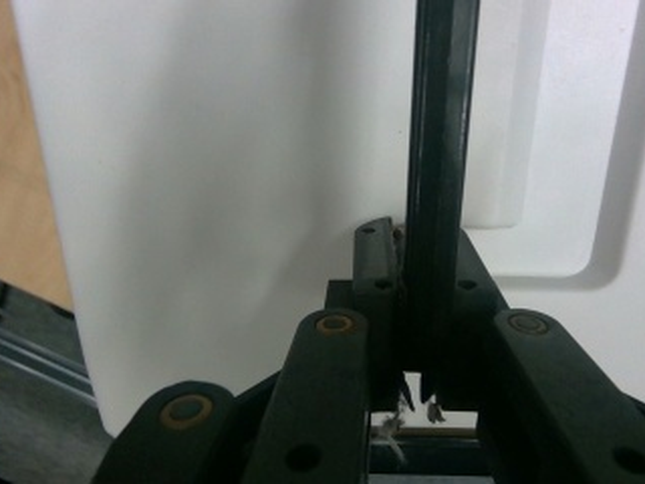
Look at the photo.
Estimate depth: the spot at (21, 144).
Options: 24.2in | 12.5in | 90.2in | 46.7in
12.5in
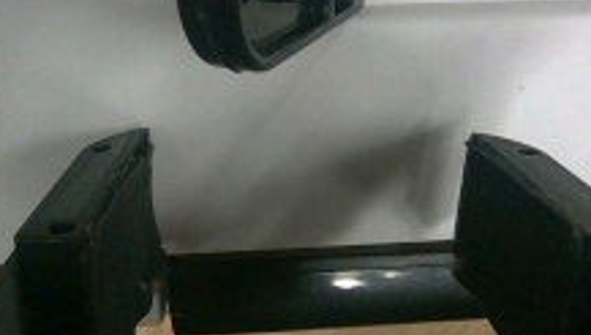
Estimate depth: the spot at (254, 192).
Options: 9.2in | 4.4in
4.4in
